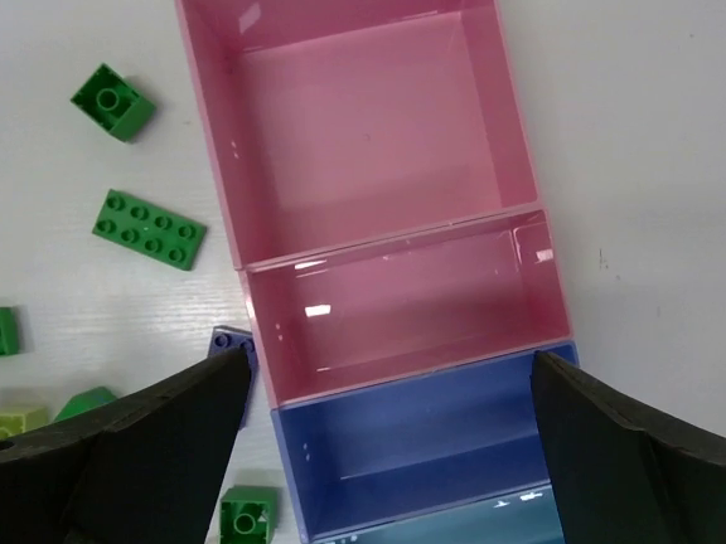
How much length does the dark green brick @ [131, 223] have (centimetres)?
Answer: It's 6.6 cm long.
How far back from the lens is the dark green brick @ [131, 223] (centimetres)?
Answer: Its depth is about 31.6 cm.
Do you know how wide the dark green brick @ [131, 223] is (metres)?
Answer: It measures about 0.031 m.
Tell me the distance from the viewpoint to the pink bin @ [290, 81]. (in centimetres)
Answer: It's about 32.7 cm away.
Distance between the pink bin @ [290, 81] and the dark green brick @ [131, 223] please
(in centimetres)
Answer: It comes to 13.9 cm.
